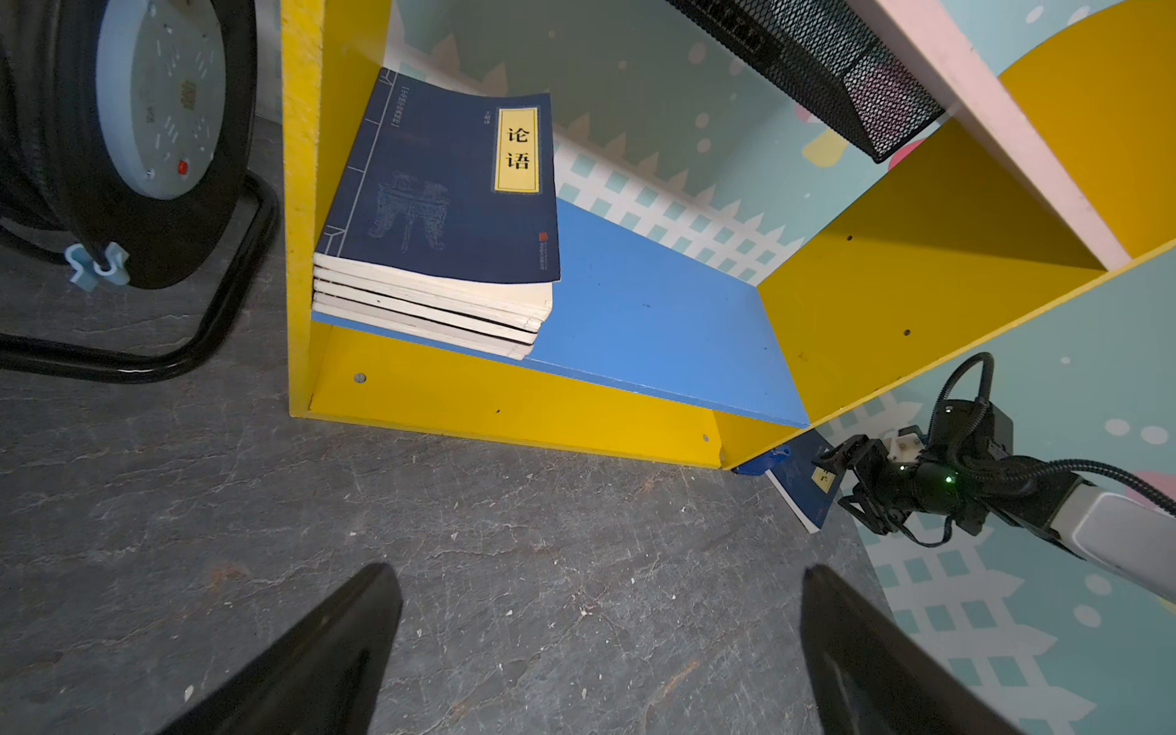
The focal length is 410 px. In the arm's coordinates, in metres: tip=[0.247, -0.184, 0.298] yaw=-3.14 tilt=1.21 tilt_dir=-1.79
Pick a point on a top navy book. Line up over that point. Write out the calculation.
Top navy book: at (443, 205)
Going straight down, the gripper lands at: (380, 671)
Error right in the image ≈ -0.062 m (measured parallel to the ground, though from here the point appears right of the landing spot)
Error up in the image ≈ 0.210 m
Image right, in the arm's axes = (cos(yaw), sin(yaw)) = (cos(-3.14), sin(-3.14)) = (-1.000, -0.002)
Image up, in the arm's axes = (-sin(yaw), cos(yaw)) = (0.002, -1.000)
Move = error right × image right + error up × image up = -0.062 × (-1.000, -0.002) + 0.210 × (0.002, -1.000) = (0.062, -0.210) m
Goal = tip + move = (0.247, -0.184) + (0.062, -0.210) = (0.309, -0.394) m
Length of the move = √(0.062² + (-0.210)²) = 0.219 m
Lined up before the move (within 0.02 m)? 0.219 ≥ 0.02, so no
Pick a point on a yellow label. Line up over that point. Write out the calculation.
Yellow label: at (516, 151)
Going straight down, the gripper lands at: (380, 671)
Error right in the image ≈ -0.029 m (measured parallel to the ground, though from here the point appears right of the landing spot)
Error up in the image ≈ 0.276 m
Image right, in the arm's axes = (cos(yaw), sin(yaw)) = (cos(-3.14), sin(-3.14)) = (-1.000, -0.002)
Image up, in the arm's axes = (-sin(yaw), cos(yaw)) = (0.002, -1.000)
Move = error right × image right + error up × image up = -0.029 × (-1.000, -0.002) + 0.276 × (0.002, -1.000) = (0.030, -0.276) m
Goal = tip + move = (0.247, -0.184) + (0.030, -0.276) = (0.277, -0.460) m
Length of the move = √(0.030² + (-0.276)²) = 0.278 m
Lined up before the move (within 0.02 m)? 0.278 ≥ 0.02, so no
